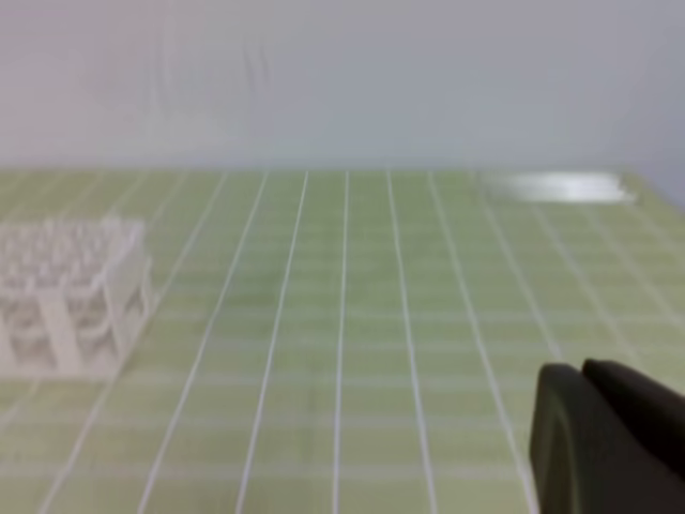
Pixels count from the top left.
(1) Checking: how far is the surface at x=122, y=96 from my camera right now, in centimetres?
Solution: 74.6 centimetres
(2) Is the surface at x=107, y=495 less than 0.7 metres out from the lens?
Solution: yes
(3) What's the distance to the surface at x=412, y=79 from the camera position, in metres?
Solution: 0.732 metres
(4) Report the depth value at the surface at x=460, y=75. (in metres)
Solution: 0.729 metres
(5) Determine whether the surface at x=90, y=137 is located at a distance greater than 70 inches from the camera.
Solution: no
